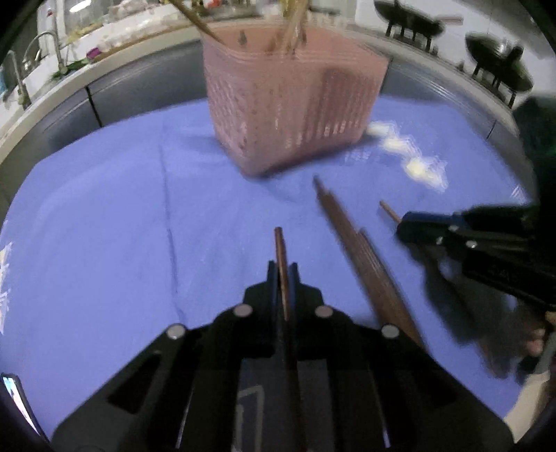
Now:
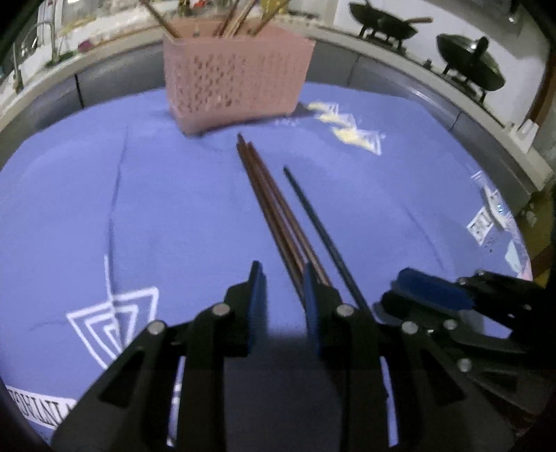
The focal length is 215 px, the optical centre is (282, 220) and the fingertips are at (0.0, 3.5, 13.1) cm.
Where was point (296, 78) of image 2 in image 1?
[367, 102]
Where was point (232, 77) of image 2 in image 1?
[303, 105]
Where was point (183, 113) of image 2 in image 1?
[247, 152]
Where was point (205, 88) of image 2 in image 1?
[273, 120]
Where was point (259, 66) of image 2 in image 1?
[330, 90]
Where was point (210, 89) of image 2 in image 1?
[279, 122]
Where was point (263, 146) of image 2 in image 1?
[344, 194]
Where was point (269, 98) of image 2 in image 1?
[340, 128]
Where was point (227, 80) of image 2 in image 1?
[297, 109]
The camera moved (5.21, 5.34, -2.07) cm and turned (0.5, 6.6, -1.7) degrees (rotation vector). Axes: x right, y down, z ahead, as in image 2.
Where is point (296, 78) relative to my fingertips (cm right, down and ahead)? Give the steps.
In image 1: (367, 102)
Lens distortion: too large to triangulate
Depth: about 22.0 cm
Right of the camera: about 1.7 cm
Down from the camera: about -17.3 cm
Offset = (right, down, depth) - fingertips = (1.7, -17.3, 22.0) - (0.0, 3.5, 13.1) = (1.7, -20.8, 8.9) cm
Is that point where the fingertips would close? no
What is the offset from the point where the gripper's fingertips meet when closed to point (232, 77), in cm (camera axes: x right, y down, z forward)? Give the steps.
In image 1: (303, 105)
Lens distortion: too large to triangulate
Depth: about 17.7 cm
Right of the camera: about -5.0 cm
Down from the camera: about -14.3 cm
Offset = (right, down, depth) - fingertips = (-5.0, -14.3, 17.7) - (0.0, 3.5, 13.1) = (-5.0, -17.8, 4.6) cm
Is that point where the fingertips would close? no
